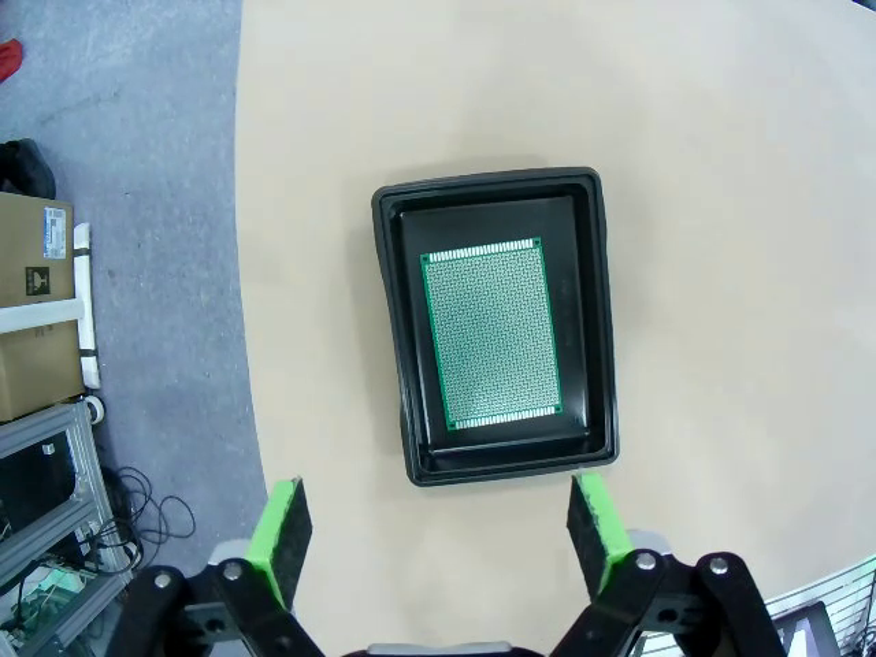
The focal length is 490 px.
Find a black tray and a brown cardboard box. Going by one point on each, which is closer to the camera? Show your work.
Black tray: pixel (549, 204), depth ≈ 30.8 cm
Brown cardboard box: pixel (41, 372), depth ≈ 101.1 cm
Depths: 30.8 < 101.1
Closer to the camera: black tray
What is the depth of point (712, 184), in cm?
30.9
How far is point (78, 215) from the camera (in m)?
1.153
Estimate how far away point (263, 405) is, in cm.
33.6
